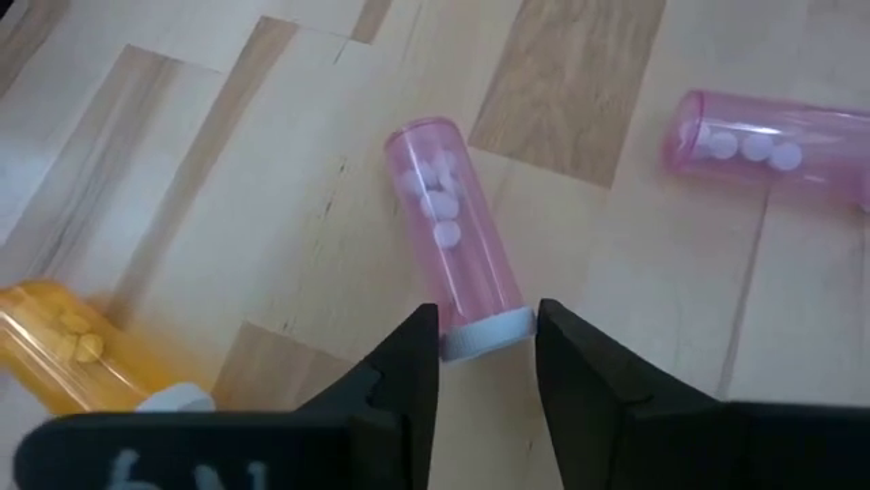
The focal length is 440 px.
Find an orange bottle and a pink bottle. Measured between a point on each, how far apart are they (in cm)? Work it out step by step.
Orange bottle: at (89, 369), depth ~ 11.4 cm
Pink bottle: at (484, 313), depth ~ 11.3 cm
Difference in the image plane ~ 10.5 cm
Depth difference = 11.4 - 11.3 = 0.1 cm
Total distance = sqrt(difference in the image plane**2 + depth difference**2) = sqrt(10.5**2 + 0.1**2) = 10.5 cm
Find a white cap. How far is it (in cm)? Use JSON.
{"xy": [182, 396], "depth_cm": 11.0}
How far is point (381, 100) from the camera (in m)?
0.14
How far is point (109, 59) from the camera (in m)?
0.16
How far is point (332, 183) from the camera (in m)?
0.14
